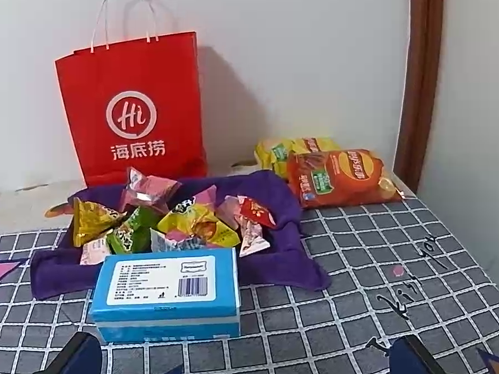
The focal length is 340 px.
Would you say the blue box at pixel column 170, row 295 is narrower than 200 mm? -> Yep.
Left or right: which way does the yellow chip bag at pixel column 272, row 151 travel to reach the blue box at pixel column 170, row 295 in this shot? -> left
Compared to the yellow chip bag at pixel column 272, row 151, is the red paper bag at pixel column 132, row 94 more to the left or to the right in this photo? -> left
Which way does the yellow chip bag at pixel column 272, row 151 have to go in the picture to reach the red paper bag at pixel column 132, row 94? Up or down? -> up
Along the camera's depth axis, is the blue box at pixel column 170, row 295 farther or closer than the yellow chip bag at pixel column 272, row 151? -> closer
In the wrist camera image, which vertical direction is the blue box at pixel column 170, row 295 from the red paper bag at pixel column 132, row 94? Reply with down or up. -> down
